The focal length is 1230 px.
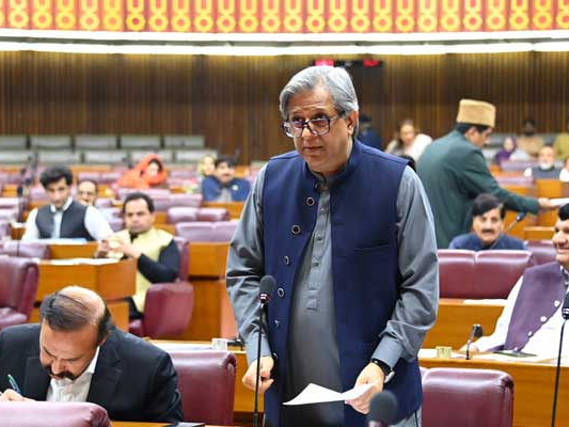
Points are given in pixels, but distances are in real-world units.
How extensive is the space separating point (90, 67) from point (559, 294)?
18.1 m

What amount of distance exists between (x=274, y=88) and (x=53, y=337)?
19.0 meters

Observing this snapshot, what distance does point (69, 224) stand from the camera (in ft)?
28.9

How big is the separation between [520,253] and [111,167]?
14.0 m

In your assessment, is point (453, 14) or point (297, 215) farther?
point (453, 14)

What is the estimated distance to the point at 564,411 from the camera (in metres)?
4.31

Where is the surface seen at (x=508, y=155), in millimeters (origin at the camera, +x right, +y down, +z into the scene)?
(3265, -847, 17781)

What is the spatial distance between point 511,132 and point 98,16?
736cm

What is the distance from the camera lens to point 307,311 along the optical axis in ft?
9.38

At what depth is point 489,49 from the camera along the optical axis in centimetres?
2050

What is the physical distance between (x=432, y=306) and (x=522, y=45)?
692 inches

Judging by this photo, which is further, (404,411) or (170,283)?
(170,283)

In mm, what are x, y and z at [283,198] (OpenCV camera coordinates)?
(-3, -37, 2930)

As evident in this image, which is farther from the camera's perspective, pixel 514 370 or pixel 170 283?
pixel 170 283

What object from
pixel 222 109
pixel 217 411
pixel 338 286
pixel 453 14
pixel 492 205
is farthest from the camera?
pixel 222 109

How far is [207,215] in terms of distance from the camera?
10821mm

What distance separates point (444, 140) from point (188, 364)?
4048 mm

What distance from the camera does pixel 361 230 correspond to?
2.83m

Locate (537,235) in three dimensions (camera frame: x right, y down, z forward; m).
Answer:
(1.88, 0.16, 9.05)

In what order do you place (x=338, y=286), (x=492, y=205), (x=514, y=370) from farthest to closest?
1. (x=492, y=205)
2. (x=514, y=370)
3. (x=338, y=286)

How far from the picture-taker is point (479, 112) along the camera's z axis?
24.0 ft

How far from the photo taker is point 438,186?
7295mm

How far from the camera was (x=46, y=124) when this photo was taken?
73.1 ft
